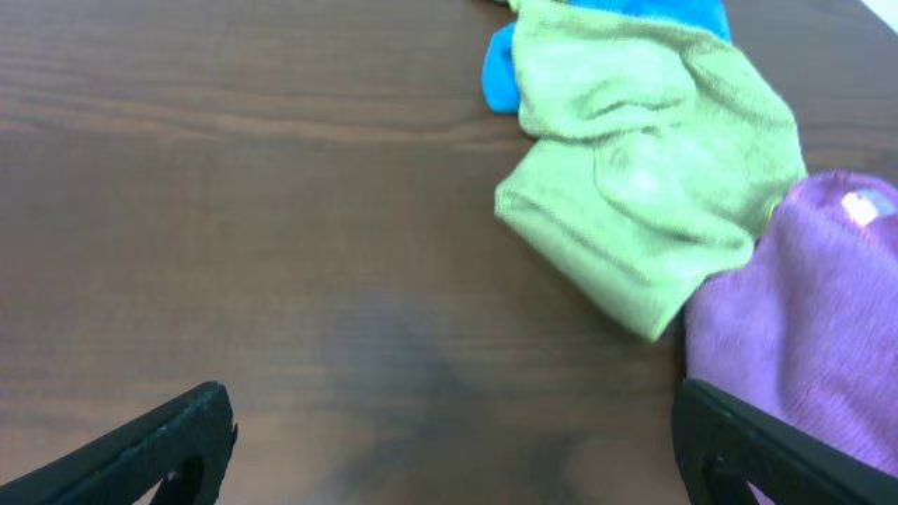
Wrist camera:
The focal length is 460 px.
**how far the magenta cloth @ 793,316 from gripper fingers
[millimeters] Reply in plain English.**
The magenta cloth @ 793,316 sits 174 millimeters from the gripper's fingertips.

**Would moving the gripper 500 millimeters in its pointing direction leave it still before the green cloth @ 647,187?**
No.

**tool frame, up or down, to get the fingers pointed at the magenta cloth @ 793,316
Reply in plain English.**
For pointing at the magenta cloth @ 793,316, the required vertical shift in the tool frame is down.

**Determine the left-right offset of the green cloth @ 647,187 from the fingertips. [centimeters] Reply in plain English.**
The side-to-side move that centers the gripper on the green cloth @ 647,187 is 12.2 centimeters right.

